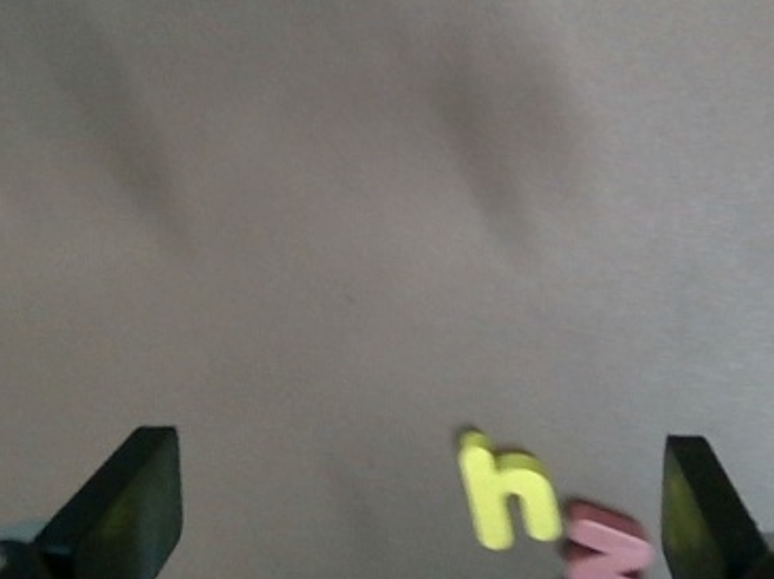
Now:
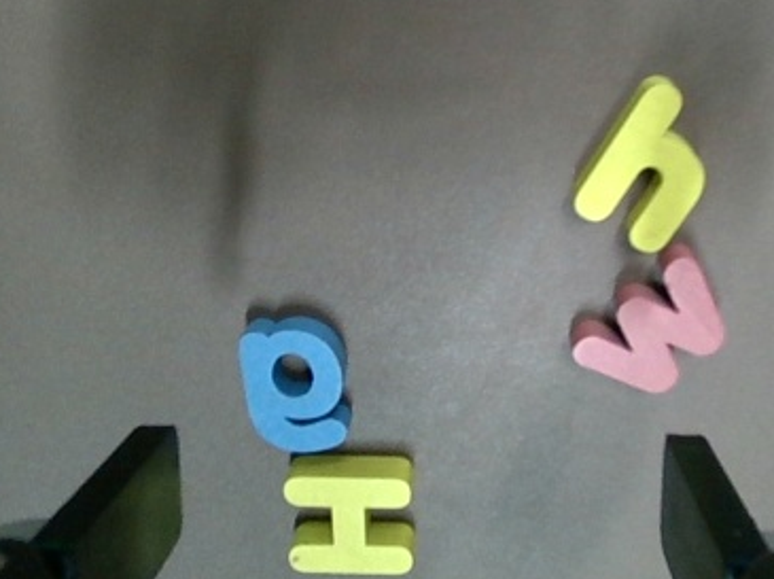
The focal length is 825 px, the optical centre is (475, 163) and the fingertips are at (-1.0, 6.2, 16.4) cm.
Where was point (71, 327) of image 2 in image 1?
out of view
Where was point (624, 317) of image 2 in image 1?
[578, 577]
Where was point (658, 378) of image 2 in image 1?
out of view
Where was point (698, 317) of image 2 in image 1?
[622, 546]
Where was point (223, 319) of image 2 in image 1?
out of view
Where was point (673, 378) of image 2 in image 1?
out of view
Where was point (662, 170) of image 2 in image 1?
[517, 491]
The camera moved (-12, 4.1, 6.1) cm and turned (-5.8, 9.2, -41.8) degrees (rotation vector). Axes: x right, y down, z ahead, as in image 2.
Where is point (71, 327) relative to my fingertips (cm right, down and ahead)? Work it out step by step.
In image 1: out of view, so can't triangulate
Estimated depth ~ 19.6 cm
Right of the camera = (x - centre x) * depth / focal length = (71 - 475) * 19.6 / 825 = -9.6 cm
Down from the camera = (y - centre y) * depth / focal length = (327 - 163) * 19.6 / 825 = 3.9 cm
From the fingertips = (right, down, depth) - fingertips = (-9.6, 3.9, 19.6) - (-1.0, 6.2, 16.4) = (-8.6, -2.3, 3.2) cm
Between the fingers? no
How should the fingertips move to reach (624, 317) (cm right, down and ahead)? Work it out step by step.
In image 1: (578, 577)
Lens distortion: small
Without the rotation = (578, 577) rotated by (5.8, -9.2, 41.8) degrees = (189, 410)
Disparity in x = 189 - 624 = -435 px
Pixels from centre = 189 - 475 = -286 px
Depth = (focal length * move right - pixels from centre * move ahead) / disparity = (825 * (-12) - (-286) * 6.1) / (-435) = (-9900 - (-1744.6)) / (-435) = -8155.4 / (-435) = 18.7 cm
Right of the camera = (x - centre x) * depth / focal length = (624 - 475) * 18.7 / 825 = 3.4 cm
Down from the camera = (y - centre y) * depth / focal length = (317 - 163) * 18.7 / 825 = 3.5 cm
From the fingertips = (right, down, depth) - fingertips = (3.4, 3.5, 18.7) - (-1.0, 6.2, 16.4) = (4.4, -2.7, 2.3) cm
Between the fingers? no
